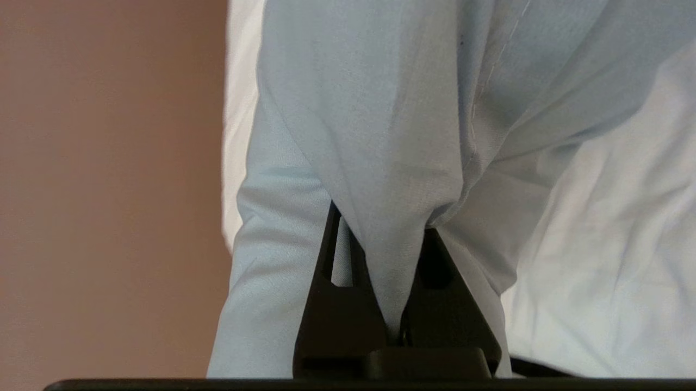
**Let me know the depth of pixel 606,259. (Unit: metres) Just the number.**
0.318

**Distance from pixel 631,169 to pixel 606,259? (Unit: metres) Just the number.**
0.085

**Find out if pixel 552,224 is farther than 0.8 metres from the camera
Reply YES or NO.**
NO.

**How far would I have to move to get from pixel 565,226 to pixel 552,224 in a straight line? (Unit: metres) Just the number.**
0.012

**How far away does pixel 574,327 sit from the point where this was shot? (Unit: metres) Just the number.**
0.338

